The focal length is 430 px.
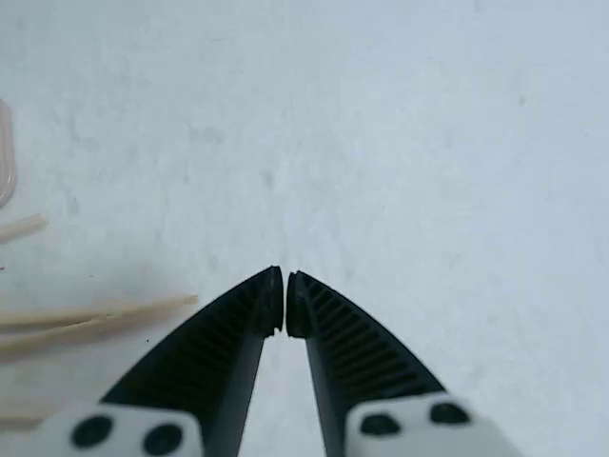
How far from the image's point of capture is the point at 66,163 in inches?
9.26

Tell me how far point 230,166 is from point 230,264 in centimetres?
6.0

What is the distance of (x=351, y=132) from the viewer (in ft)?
0.889

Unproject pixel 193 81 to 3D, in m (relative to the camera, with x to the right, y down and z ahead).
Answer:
(-0.074, -0.092, 0.268)

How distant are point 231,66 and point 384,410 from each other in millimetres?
250

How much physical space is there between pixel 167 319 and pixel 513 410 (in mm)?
181

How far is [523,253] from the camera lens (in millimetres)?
257

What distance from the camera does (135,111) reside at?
0.832 ft

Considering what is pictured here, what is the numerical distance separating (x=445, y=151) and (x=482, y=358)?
0.128m

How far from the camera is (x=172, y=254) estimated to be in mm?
225

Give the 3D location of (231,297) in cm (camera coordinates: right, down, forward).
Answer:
(-2.3, 1.9, 12.2)

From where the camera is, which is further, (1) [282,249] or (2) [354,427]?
(1) [282,249]

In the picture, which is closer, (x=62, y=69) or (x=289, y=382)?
(x=289, y=382)

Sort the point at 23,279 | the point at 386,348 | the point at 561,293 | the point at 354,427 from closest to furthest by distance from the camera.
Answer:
the point at 354,427 < the point at 386,348 < the point at 23,279 < the point at 561,293

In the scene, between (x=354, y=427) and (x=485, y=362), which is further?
(x=485, y=362)

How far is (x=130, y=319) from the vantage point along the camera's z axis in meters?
0.210

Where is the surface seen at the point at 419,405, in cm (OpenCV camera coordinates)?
(2.0, 3.3, 8.0)

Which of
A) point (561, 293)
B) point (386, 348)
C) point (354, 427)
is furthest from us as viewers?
point (561, 293)

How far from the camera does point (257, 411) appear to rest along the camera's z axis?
20.3 centimetres

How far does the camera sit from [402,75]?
294 millimetres

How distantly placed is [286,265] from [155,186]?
0.085 metres

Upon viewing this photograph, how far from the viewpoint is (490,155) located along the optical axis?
0.280m

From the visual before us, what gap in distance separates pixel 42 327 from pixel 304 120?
0.590ft
